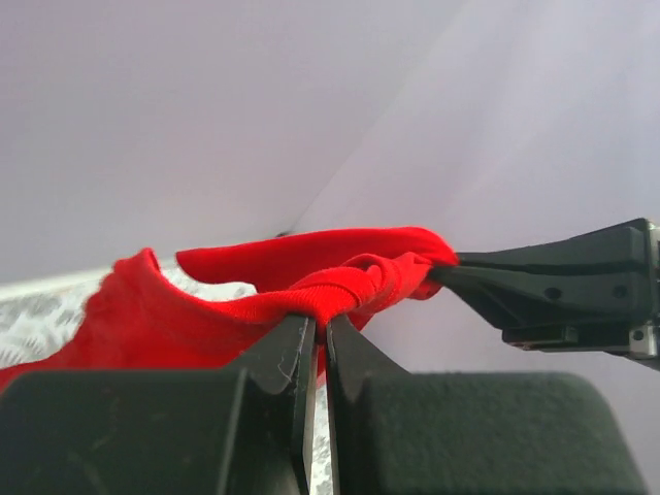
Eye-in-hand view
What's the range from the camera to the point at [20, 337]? ~22.2 in
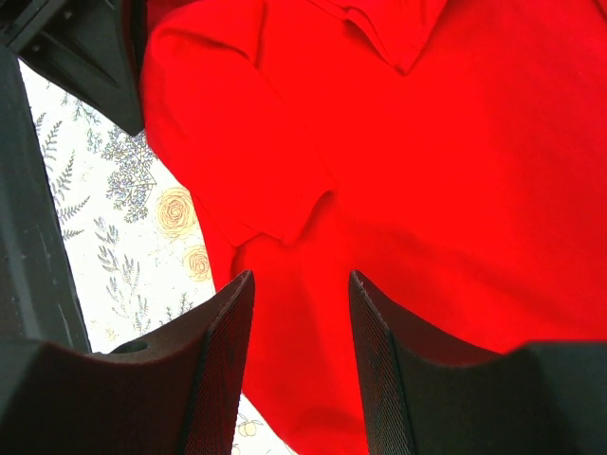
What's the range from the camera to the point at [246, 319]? ~5.0 in
